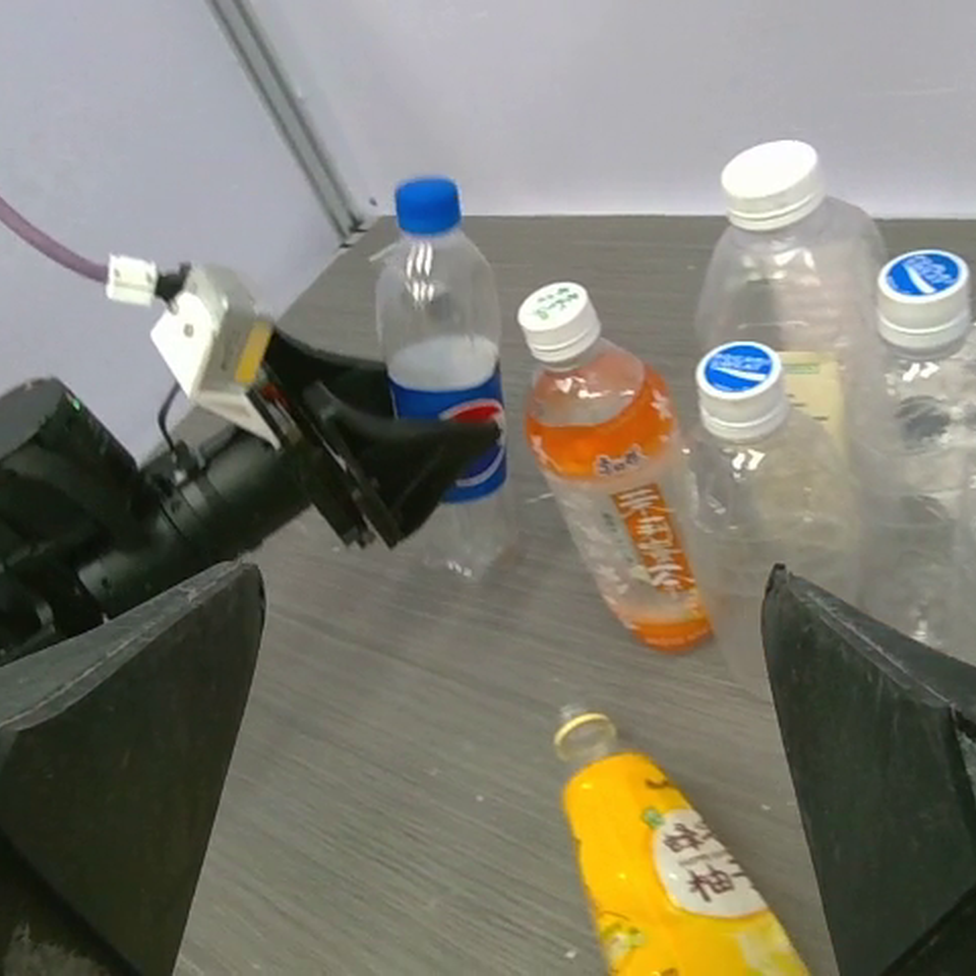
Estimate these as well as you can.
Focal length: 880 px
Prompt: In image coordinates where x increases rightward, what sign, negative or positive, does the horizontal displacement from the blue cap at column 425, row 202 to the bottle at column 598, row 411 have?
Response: positive

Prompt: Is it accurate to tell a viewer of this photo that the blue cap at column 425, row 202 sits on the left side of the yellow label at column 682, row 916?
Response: yes

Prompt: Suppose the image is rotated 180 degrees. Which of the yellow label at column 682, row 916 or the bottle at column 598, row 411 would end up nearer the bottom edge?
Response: the bottle

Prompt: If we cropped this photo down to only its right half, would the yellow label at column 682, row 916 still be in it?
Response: yes

